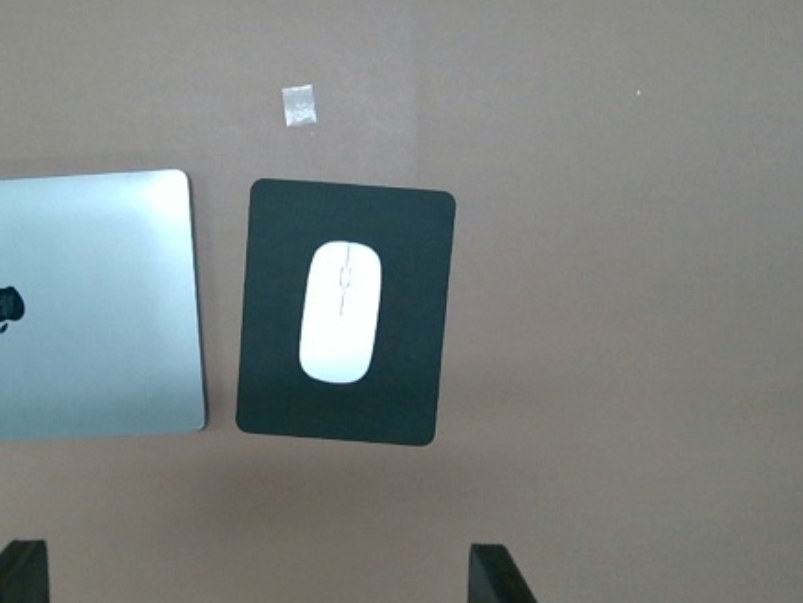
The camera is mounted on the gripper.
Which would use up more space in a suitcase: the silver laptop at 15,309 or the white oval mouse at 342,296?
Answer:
the silver laptop
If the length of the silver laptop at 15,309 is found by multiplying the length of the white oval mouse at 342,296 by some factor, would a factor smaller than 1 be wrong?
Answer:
yes
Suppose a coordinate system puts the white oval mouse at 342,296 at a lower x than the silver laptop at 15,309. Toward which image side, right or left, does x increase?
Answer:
left
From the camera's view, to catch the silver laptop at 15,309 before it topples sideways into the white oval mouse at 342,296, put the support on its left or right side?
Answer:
right
